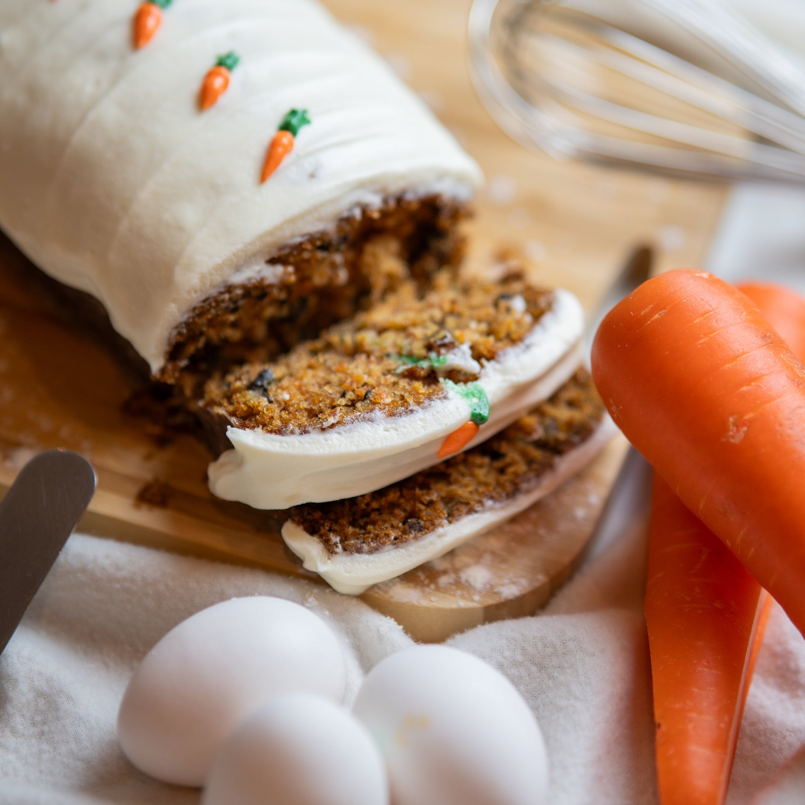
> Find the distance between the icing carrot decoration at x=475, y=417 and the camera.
Depth: 294 mm.
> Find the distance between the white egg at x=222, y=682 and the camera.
Depth: 253 mm.
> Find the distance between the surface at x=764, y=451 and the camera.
Depth: 272 mm.
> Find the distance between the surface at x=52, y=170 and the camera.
Depth: 311 mm.
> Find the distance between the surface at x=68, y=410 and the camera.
Depth: 332 mm.
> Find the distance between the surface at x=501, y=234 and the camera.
Depth: 394 mm.
